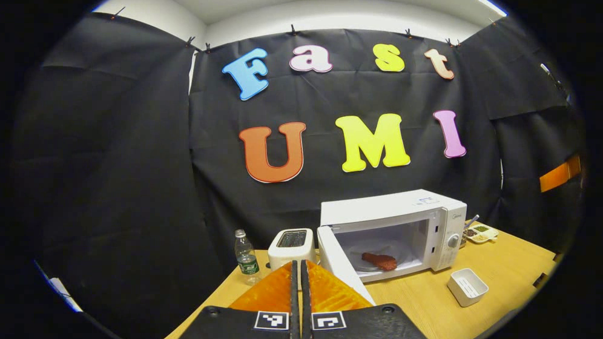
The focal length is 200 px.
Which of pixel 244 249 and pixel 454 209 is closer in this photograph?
pixel 454 209

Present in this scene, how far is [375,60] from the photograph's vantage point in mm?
833

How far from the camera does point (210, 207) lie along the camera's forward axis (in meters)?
0.825

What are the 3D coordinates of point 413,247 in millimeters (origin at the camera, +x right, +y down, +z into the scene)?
(348, 274, 484)

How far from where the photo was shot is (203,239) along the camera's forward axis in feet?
2.496

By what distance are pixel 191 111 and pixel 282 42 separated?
0.653 metres

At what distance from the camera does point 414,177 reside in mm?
812

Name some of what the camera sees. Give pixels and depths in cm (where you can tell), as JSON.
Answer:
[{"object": "table", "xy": [438, 313]}, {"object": "food", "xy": [378, 260], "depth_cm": 46.8}, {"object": "bottle", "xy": [245, 255], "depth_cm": 46.9}, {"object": "small white tray", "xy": [467, 286]}, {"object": "microwave oven", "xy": [396, 230], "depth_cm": 59.4}, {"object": "toaster", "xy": [292, 244], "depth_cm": 48.1}]

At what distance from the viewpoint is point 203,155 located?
0.799 m

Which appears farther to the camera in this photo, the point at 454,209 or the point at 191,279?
the point at 191,279

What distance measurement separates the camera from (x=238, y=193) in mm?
822

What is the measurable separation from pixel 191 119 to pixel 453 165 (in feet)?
4.428

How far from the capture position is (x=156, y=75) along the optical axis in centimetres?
58.2

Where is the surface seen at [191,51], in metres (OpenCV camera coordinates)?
(-0.608, -0.749, 0.750)

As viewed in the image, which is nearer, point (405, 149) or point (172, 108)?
point (172, 108)

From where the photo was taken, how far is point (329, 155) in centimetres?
83.9

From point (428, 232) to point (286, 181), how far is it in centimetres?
60.5

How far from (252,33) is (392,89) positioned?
0.895m
